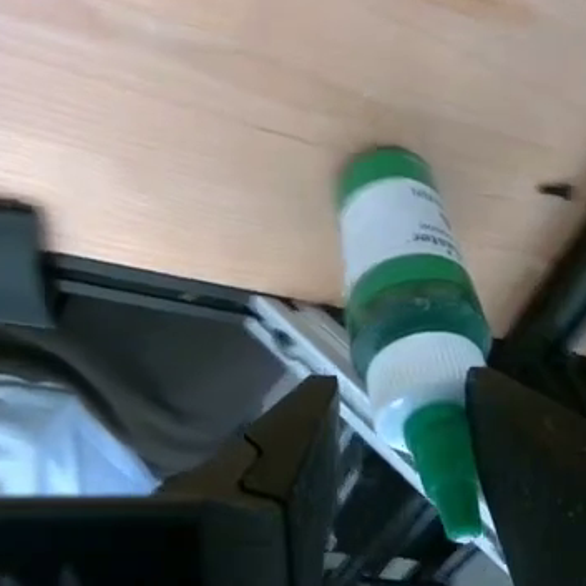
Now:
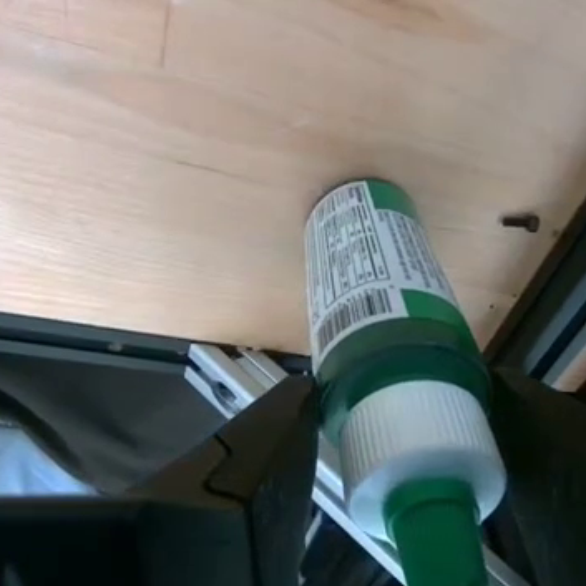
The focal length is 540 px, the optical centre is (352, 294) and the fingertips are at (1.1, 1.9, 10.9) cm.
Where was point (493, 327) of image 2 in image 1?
[528, 288]
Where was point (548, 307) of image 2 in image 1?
[577, 271]
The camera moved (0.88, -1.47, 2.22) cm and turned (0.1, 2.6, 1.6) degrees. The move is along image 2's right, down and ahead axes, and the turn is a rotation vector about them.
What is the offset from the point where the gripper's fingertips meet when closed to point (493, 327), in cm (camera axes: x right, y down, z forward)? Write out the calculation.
Same point in image 1: (528, 288)
Lens distortion: small
Corrected for the turn = (528, 288) rotated by (-0.1, -2.6, -1.6) degrees = (501, 285)
Shift in y = 285 - 327 = -42 px
Pixels from centre = 285 - 294 = -9 px
Depth = (focal length * move down - pixels from centre * move ahead) / shift = (540 * (-1.47) - (-9) * 2.22) / (-42) = (-793.8 - (-19.98)) / (-42) = -773.82 / (-42) = 18.4 cm
Right of the camera = (x - centre x) * depth / focal length = (493 - 352) * 18.4 / 540 = 4.8 cm
Down from the camera = (y - centre y) * depth / focal length = (327 - 294) * 18.4 / 540 = 1.1 cm
Offset = (right, down, depth) - fingertips = (4.8, 1.1, 18.4) - (1.1, 1.9, 10.9) = (3.7, -0.8, 7.5) cm
Between the fingers? no
